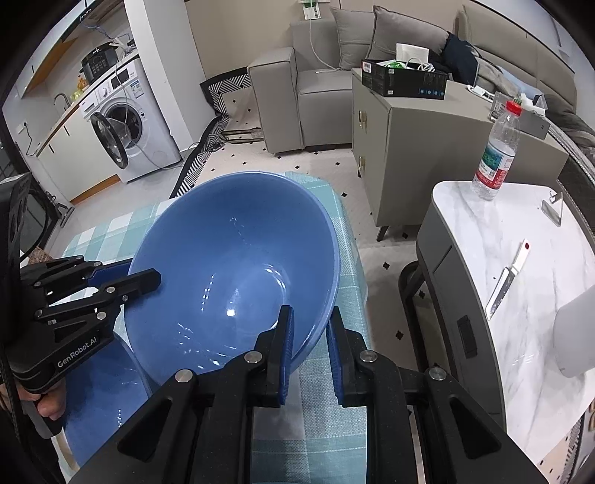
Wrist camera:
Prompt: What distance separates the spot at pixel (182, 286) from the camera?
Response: About 184 millimeters.

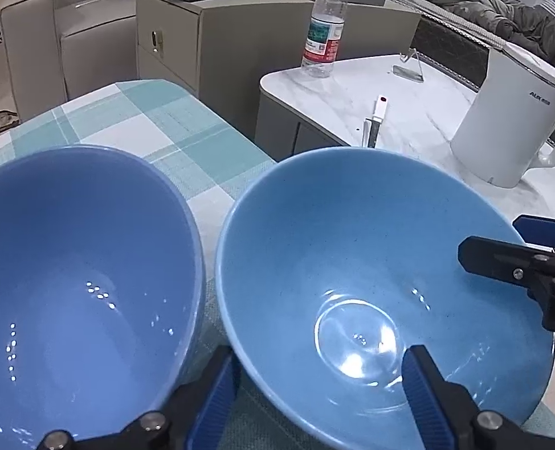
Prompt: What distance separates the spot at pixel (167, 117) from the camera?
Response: About 355 millimeters.

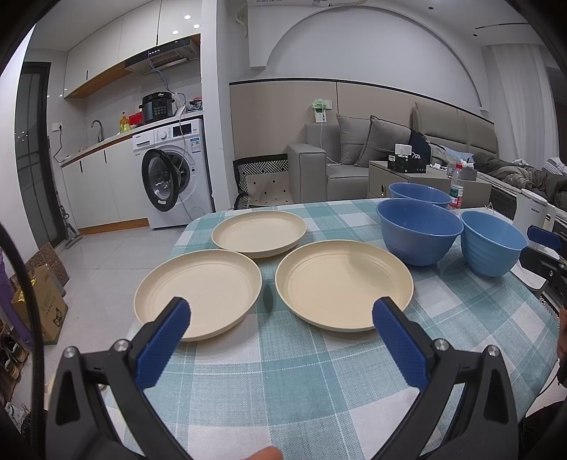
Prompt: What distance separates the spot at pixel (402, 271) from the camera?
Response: About 289 millimeters.

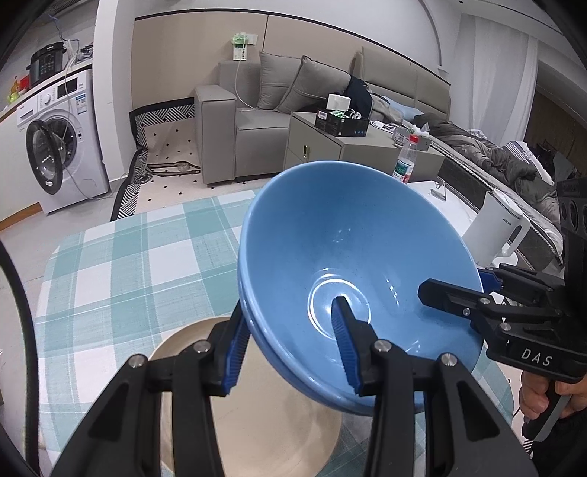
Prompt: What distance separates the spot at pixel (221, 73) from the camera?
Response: About 1296 millimeters.

